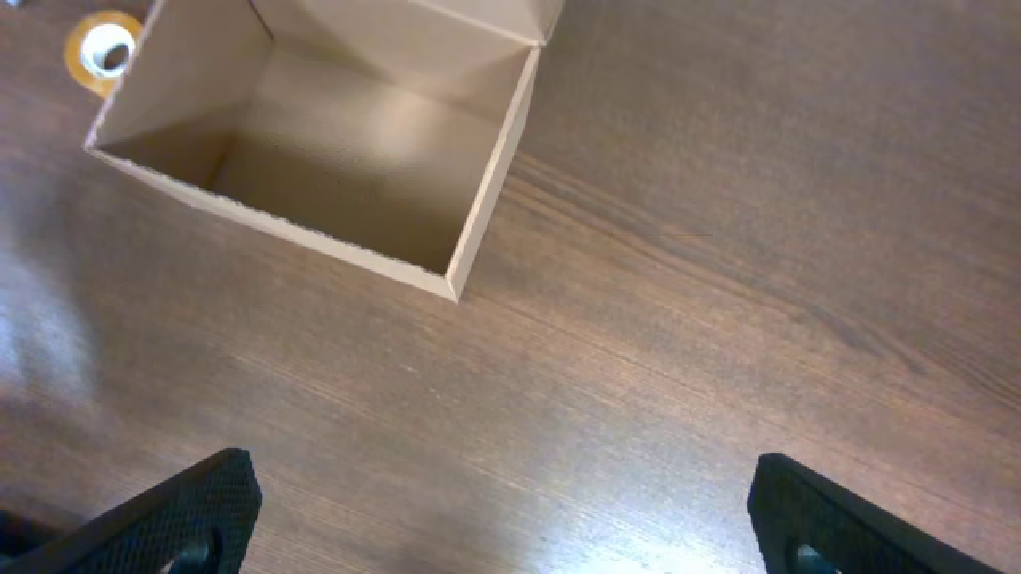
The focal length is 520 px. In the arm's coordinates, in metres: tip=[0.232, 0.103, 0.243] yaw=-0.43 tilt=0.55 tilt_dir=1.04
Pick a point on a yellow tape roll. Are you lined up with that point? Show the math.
Yellow tape roll: pixel (104, 37)
Spot straight below the gripper: (485, 380)
Gap right in the image ~ -0.259 m
Gap up in the image ~ 0.228 m
Image right, in the arm's axes = (cos(yaw), sin(yaw)) = (cos(-0.43), sin(-0.43)) = (0.909, -0.417)
Image up, in the arm's axes = (-sin(yaw), cos(yaw)) = (0.417, 0.909)
Move = gap right * image right + gap up * image up = -0.259 * (0.909, -0.417) + 0.228 * (0.417, 0.909) = (-0.140, 0.315) m
Target = tip + move = (0.232, 0.103) + (-0.140, 0.315) = (0.092, 0.418) m
Length of the move = sqrt((-0.140)**2 + 0.315**2) = 0.345 m
Lined up (within 0.02 m)? 0.345 >= 0.02, so no
